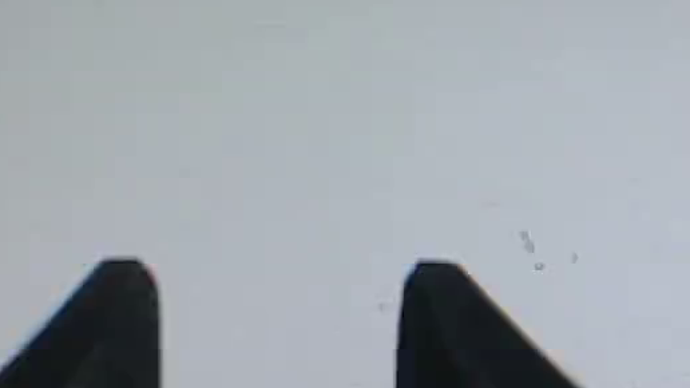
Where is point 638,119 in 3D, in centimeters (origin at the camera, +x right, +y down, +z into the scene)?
(11.4, -2.9, 48.2)

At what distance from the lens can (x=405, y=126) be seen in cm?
49.0

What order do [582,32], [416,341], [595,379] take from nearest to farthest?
1. [416,341]
2. [595,379]
3. [582,32]

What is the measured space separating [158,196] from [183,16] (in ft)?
0.460

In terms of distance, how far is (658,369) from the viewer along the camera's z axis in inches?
15.00

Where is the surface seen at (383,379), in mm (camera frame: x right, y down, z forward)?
(11, 56, 385)

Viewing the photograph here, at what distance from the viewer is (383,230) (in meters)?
0.440

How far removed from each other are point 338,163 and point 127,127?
96mm

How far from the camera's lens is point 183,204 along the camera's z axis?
0.462 metres

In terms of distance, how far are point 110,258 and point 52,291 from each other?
0.024 meters

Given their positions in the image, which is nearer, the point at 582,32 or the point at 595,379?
the point at 595,379

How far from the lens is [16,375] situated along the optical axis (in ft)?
0.304

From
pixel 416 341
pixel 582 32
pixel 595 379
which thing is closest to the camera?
pixel 416 341

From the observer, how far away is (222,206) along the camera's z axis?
0.458 meters

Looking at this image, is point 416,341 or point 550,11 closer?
point 416,341

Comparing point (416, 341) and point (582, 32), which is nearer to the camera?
point (416, 341)

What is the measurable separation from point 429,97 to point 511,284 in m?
0.117

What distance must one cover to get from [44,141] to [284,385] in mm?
179

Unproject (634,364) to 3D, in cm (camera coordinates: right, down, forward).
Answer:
(8.7, 5.1, 38.3)

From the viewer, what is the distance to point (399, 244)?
43.4 cm

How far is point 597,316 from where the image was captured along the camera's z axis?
1.313 feet

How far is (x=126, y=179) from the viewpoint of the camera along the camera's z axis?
47.7cm

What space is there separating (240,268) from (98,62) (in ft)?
0.546
